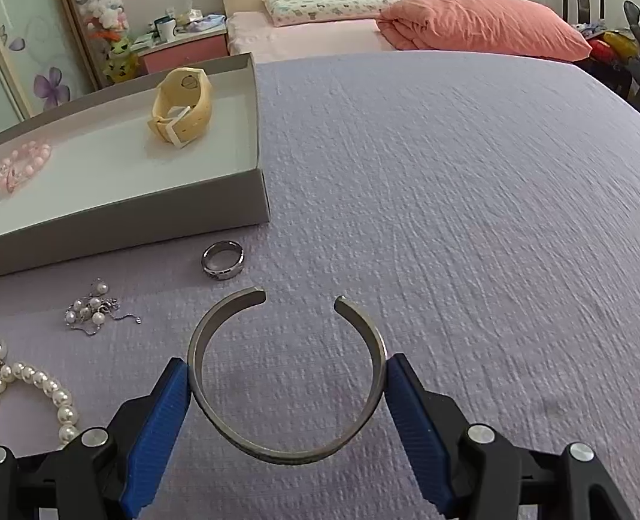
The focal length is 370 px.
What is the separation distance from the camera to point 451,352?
0.469 feet

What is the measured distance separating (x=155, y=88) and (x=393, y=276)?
29.3 centimetres

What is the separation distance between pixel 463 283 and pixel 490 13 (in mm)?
1214

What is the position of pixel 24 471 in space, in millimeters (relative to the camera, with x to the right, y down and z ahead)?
(-67, 49, 54)

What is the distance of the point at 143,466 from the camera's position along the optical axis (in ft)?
0.22

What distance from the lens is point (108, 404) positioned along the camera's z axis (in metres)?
0.13

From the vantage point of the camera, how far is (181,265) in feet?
0.59

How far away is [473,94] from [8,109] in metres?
1.60

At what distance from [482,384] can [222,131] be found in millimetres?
240

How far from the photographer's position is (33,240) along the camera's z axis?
0.539 feet

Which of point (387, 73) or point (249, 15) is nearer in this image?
point (387, 73)

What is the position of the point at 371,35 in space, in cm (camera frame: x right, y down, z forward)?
(22.9, -92.3, 130.9)

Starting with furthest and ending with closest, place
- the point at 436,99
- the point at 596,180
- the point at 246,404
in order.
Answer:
the point at 436,99
the point at 596,180
the point at 246,404

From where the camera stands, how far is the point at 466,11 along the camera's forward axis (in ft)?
3.01

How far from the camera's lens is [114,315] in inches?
6.36

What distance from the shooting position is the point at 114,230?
0.570 ft

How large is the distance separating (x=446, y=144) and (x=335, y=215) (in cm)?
10.8

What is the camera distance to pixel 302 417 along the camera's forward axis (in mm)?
129

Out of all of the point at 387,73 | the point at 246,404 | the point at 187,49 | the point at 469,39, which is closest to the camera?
the point at 246,404

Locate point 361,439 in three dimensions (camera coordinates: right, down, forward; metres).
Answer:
(0.016, 0.065, 0.122)

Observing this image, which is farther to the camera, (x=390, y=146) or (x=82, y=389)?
(x=390, y=146)

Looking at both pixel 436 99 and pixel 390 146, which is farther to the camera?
pixel 436 99

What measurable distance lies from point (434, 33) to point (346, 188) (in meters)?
1.01
